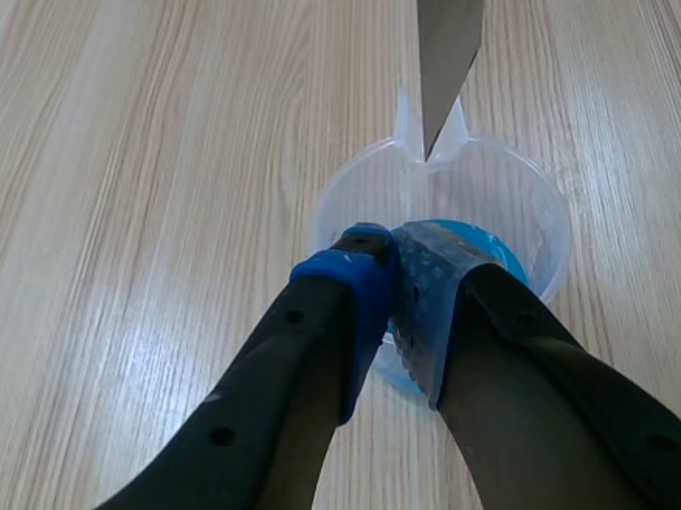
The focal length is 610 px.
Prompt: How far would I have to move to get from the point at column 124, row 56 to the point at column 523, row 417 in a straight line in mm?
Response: Taking depth into account, the point at column 124, row 56 and the point at column 523, row 417 are 429 mm apart.

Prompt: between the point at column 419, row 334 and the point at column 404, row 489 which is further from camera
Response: Of the pair the point at column 419, row 334 and the point at column 404, row 489, the one farther out is the point at column 404, row 489.

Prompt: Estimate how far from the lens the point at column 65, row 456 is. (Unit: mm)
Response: The z-distance from the camera to the point at column 65, row 456 is 283 mm.

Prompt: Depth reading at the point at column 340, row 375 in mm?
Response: The range from the camera to the point at column 340, row 375 is 97 mm.

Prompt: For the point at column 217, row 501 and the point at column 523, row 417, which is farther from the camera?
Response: Of the point at column 217, row 501 and the point at column 523, row 417, the one with the larger depth is the point at column 523, row 417.

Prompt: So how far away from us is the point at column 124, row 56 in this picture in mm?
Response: The distance from the camera to the point at column 124, row 56 is 434 mm.

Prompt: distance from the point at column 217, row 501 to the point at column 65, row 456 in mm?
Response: The distance of the point at column 217, row 501 from the point at column 65, row 456 is about 265 mm.

